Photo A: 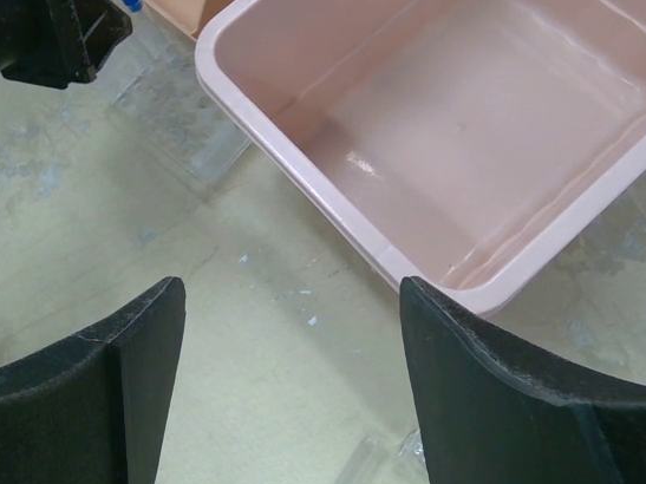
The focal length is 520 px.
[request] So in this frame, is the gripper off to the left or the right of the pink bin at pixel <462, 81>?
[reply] left
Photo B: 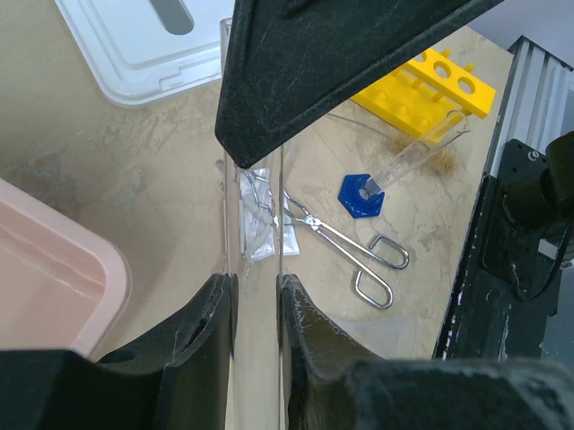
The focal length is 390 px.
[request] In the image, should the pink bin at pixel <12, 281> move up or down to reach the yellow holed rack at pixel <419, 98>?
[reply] up
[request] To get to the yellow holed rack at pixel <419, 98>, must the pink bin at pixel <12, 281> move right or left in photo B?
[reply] right
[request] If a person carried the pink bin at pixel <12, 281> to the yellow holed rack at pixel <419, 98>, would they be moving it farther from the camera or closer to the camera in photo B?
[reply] farther
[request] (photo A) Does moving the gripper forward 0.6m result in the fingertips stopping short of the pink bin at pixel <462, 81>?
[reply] no
